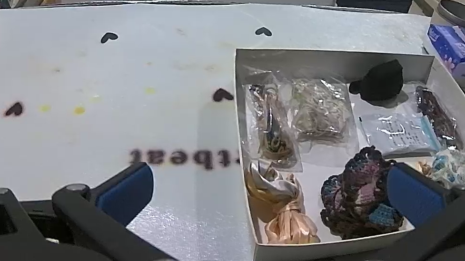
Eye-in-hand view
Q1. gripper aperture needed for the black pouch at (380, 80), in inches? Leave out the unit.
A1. 2.9

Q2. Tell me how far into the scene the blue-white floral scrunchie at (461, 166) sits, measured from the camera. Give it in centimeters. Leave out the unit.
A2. 34.7

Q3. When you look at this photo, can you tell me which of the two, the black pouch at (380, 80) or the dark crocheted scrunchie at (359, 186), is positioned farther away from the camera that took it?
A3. black pouch

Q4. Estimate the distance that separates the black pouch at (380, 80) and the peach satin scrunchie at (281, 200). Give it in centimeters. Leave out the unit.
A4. 23.9

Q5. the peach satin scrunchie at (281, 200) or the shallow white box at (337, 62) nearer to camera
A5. peach satin scrunchie

